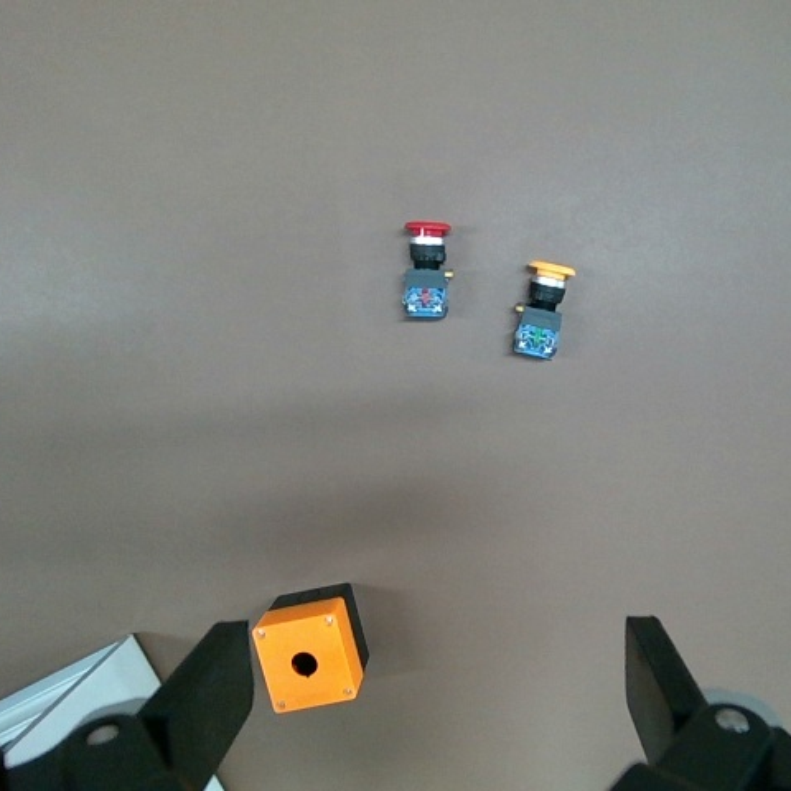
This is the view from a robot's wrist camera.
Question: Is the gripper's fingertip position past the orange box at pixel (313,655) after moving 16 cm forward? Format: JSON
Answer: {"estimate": false}

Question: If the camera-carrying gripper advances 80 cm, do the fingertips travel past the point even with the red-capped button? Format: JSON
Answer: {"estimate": true}

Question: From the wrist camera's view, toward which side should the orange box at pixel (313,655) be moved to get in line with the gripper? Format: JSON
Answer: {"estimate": "right"}

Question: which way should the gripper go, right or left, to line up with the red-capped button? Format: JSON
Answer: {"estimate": "left"}

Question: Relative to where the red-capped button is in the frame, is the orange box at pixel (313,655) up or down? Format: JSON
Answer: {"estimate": "down"}

